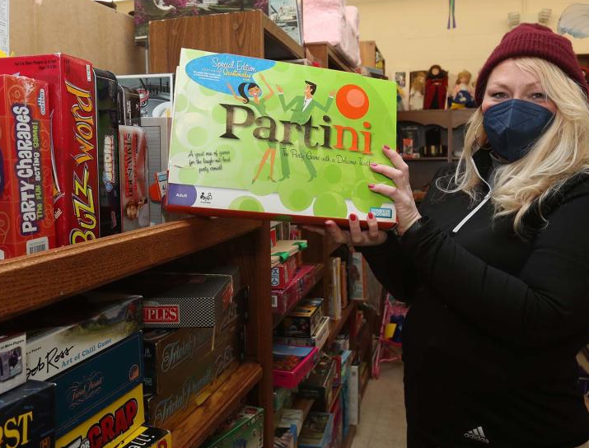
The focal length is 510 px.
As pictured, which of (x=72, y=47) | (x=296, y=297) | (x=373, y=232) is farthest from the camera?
(x=296, y=297)

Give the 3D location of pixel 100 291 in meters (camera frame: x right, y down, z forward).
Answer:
(-0.37, 0.13, 0.98)

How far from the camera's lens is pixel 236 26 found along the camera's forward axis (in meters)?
1.36

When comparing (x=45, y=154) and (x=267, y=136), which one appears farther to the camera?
(x=267, y=136)

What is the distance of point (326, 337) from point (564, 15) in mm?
1913

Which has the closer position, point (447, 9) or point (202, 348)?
point (202, 348)

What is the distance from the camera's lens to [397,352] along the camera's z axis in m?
4.61

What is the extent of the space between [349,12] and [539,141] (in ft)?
6.95

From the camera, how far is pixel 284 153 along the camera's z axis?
0.95 m

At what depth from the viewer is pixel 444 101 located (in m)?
5.34

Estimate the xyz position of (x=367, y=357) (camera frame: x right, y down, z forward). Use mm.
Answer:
(601, 1091, 4195)

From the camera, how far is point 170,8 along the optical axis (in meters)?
1.52

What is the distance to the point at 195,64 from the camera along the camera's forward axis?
932 millimetres

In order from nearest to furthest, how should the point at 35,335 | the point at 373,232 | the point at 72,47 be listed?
the point at 35,335, the point at 373,232, the point at 72,47

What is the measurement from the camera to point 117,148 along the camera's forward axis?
0.88 meters

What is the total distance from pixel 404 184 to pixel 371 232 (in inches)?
4.6

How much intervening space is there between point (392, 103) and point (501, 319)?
494 millimetres

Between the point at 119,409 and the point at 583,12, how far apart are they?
2.65 m

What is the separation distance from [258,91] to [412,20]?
17.8 feet

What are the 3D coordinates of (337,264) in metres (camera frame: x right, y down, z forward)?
(0.24, 0.23, 2.86)

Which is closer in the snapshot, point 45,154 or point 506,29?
point 45,154

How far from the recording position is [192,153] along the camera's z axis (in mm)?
916

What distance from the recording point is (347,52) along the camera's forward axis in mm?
2887
